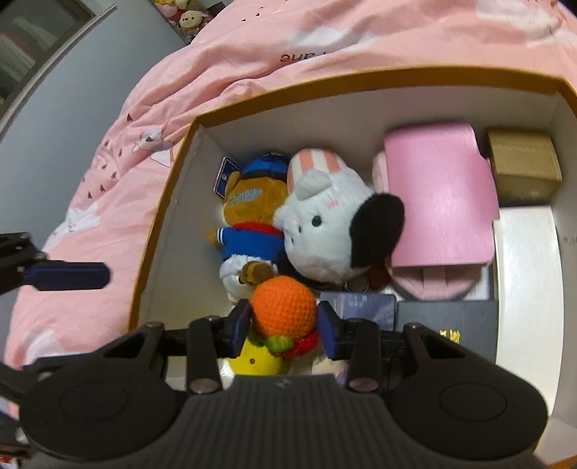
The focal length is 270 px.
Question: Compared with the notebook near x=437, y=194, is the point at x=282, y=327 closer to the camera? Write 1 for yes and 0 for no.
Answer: 1

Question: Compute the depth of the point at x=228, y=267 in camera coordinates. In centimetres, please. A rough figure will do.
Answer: That's 20 centimetres.

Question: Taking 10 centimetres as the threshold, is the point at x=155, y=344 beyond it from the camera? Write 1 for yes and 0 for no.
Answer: 0

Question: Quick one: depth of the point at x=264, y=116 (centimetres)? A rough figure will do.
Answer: It's 20 centimetres away.

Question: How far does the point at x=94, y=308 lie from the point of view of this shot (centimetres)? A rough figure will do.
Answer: Close to 22 centimetres.

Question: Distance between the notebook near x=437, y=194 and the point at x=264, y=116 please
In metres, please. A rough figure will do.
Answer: Somewhere around 0.14 metres.

